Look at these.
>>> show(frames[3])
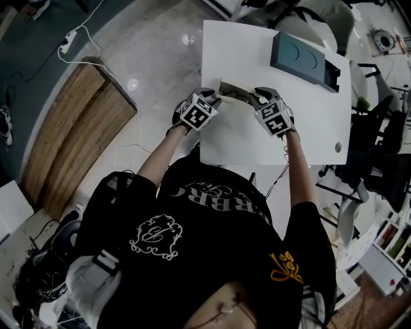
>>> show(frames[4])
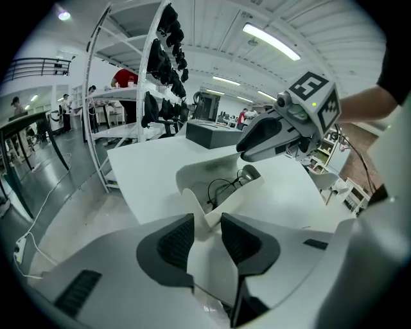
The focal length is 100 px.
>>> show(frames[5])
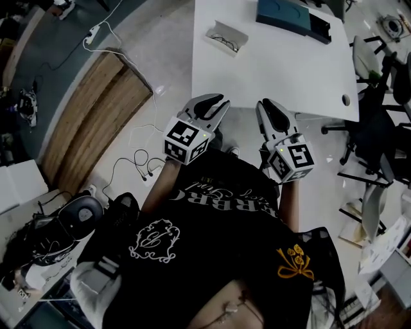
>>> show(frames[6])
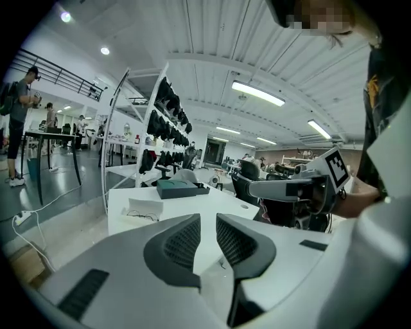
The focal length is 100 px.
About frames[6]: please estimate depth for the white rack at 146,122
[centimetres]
82.7 centimeters.
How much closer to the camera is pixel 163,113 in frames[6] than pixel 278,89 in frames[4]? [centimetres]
160.4 centimeters.
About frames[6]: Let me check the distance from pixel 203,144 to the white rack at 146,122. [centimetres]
382.2 centimeters.
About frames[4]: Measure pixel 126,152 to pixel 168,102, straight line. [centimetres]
116.5 centimeters.
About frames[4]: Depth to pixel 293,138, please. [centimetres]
11.5 centimeters.
